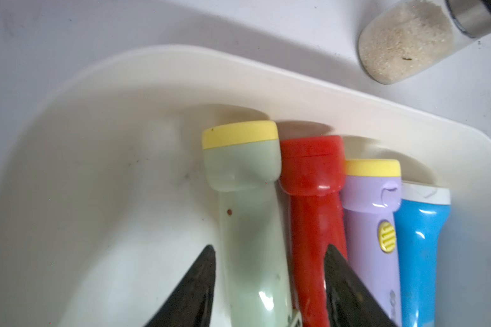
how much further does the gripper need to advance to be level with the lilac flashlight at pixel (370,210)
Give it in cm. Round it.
4
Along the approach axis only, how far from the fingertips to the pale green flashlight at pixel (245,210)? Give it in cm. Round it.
2
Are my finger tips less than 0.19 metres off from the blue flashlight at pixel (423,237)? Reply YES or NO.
YES
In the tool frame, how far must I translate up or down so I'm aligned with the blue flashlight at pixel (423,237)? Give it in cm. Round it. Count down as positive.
4
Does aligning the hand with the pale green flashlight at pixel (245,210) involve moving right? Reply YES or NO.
NO
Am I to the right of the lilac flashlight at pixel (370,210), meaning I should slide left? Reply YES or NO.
NO
